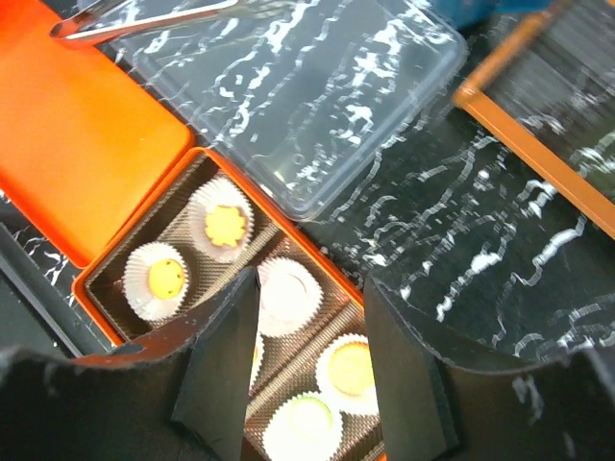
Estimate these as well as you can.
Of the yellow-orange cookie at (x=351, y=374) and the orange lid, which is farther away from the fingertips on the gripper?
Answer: The orange lid.
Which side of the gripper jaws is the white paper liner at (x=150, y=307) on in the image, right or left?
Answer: Left.
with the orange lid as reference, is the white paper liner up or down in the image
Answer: Down.
